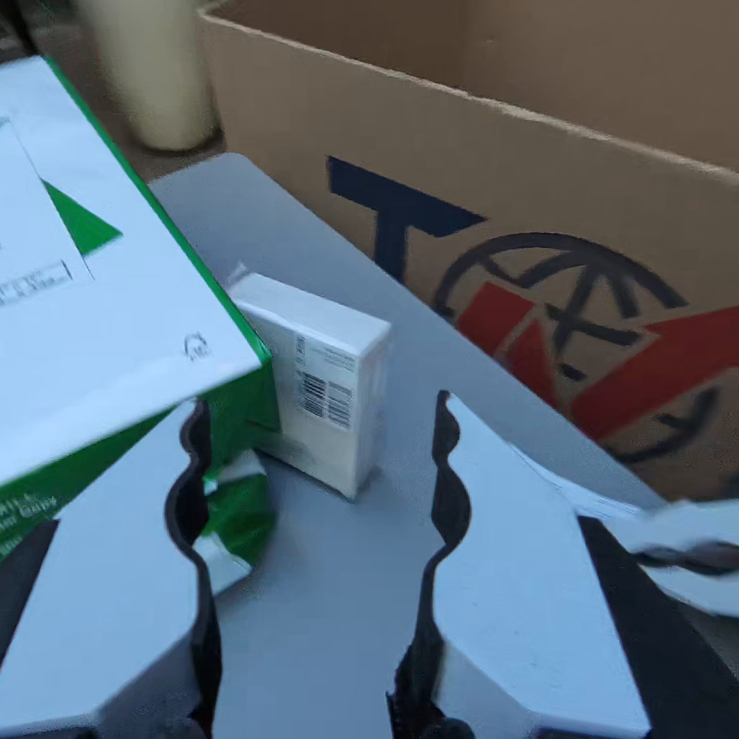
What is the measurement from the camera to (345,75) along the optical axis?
0.604 metres

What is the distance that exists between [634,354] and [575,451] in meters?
0.210

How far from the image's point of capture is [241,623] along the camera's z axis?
12.79 inches

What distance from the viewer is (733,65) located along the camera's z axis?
37.44 inches

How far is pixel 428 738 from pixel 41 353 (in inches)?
10.48

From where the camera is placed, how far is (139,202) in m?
0.339

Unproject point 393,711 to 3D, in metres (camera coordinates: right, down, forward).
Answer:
(0.014, 0.208, 0.291)

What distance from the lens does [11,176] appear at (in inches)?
14.36

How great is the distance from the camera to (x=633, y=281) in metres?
0.536

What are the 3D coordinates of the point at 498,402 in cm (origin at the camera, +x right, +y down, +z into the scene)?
(10.5, 3.3, 45.1)

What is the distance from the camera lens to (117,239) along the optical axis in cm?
31.4

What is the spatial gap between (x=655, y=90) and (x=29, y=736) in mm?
1223

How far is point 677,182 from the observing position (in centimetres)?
46.8

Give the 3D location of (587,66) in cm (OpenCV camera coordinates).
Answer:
(38.6, -52.8, 109.1)

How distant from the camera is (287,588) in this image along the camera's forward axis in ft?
1.120
